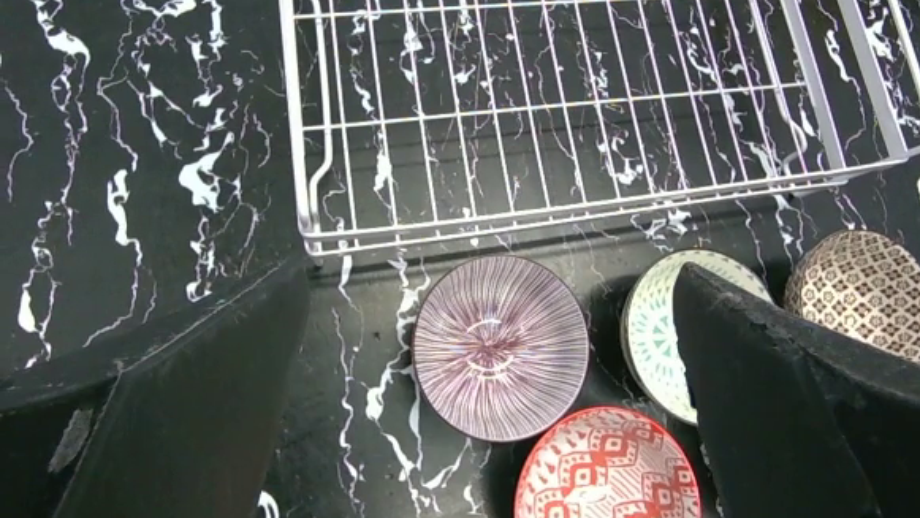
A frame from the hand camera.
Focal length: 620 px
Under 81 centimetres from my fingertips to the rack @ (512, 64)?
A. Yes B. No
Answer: A
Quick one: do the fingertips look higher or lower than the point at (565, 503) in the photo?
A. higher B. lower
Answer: A
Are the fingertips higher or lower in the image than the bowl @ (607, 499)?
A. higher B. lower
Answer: A
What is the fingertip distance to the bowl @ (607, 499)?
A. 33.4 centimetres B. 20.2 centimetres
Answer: A
